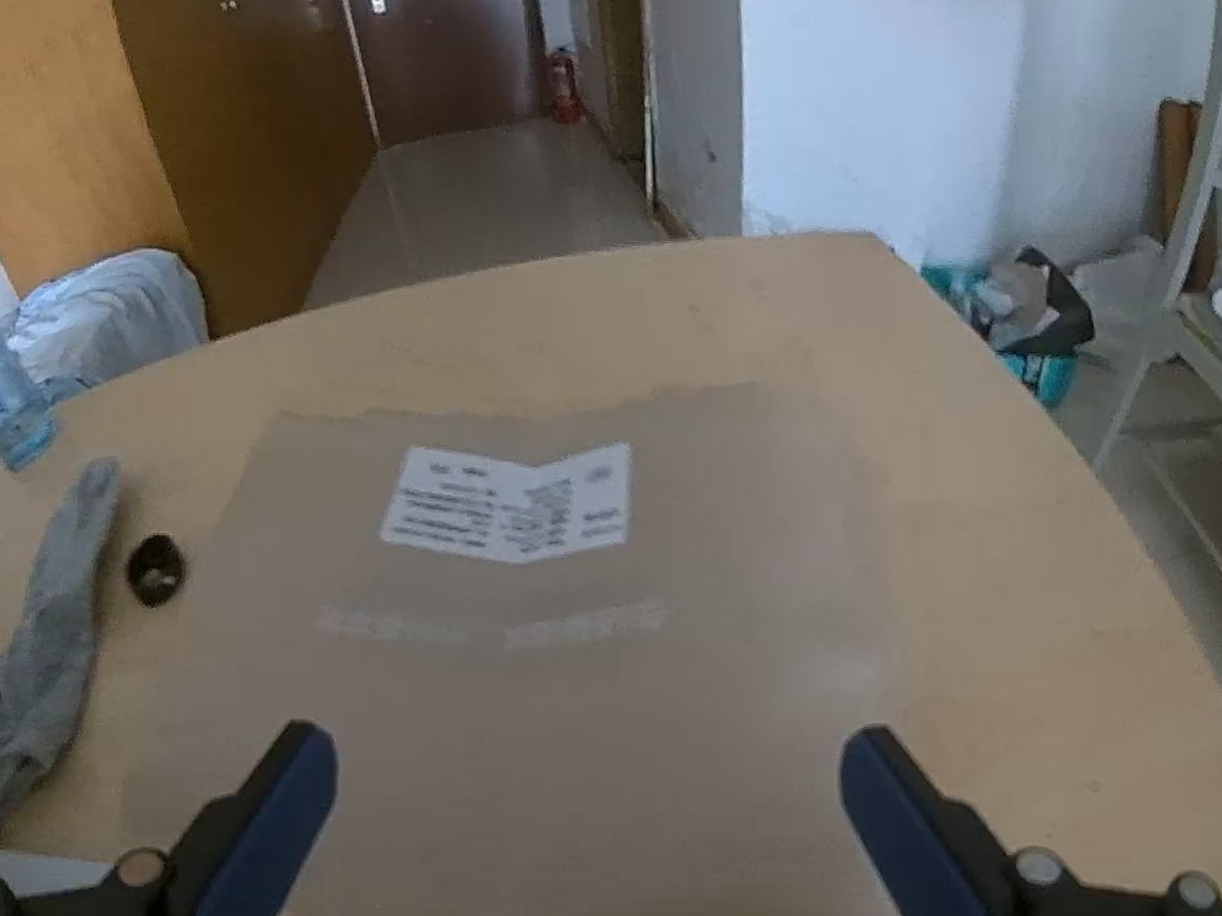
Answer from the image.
(1) Distance of the white paper label at x=512, y=501 relative to the bag at x=544, y=677 in mm?
Solution: 64 millimetres
(2) Could you estimate how far the bag is from the camera in mm?
Solution: 172 millimetres
(3) What distance separates the white paper label from the camera in mm?
Solution: 210 millimetres
(4) What would the white paper label measure tip to tip in mm?
Solution: 77 millimetres
